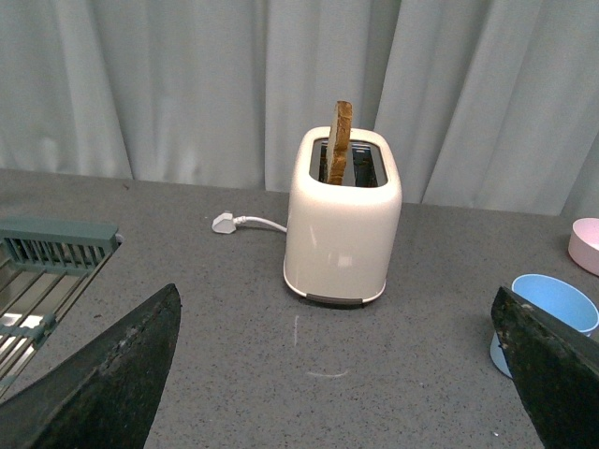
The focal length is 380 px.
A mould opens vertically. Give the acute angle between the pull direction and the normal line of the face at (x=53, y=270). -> roughly 7 degrees
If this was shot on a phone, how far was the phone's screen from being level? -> roughly 57 degrees
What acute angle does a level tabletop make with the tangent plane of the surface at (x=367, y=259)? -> roughly 89 degrees
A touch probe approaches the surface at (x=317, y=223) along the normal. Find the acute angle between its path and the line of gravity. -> roughly 88 degrees
